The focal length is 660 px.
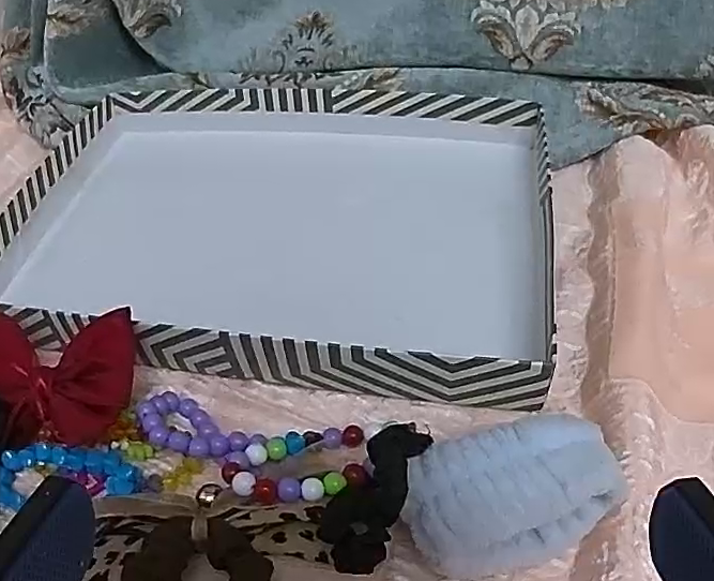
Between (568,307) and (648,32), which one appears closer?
(568,307)

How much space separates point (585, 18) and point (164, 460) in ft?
1.400

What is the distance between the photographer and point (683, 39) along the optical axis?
44.4cm

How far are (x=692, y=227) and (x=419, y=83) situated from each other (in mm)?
228

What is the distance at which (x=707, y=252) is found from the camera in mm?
365

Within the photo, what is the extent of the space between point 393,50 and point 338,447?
326mm

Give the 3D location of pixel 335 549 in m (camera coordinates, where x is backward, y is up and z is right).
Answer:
(-0.229, -0.095, -0.008)

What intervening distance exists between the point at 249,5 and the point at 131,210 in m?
0.210

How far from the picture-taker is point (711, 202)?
0.391 meters

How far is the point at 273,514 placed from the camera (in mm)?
250

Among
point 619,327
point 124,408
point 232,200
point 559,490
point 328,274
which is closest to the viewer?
point 559,490

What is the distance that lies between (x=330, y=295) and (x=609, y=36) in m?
0.306

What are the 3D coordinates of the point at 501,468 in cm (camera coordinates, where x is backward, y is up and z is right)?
(-22.6, -6.4, 5.2)

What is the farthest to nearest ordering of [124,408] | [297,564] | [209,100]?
[209,100] > [124,408] > [297,564]

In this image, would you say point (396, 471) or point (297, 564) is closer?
point (396, 471)

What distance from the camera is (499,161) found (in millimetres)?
438

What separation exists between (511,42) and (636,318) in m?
0.263

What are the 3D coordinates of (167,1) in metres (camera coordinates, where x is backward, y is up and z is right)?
(-0.519, 0.251, -0.165)

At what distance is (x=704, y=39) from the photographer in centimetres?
43.9

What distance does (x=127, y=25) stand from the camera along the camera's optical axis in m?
0.509

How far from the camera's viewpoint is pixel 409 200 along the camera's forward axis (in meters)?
0.415

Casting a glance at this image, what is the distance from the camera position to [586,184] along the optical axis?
1.381 ft

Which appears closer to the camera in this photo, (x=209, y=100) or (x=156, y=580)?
(x=156, y=580)
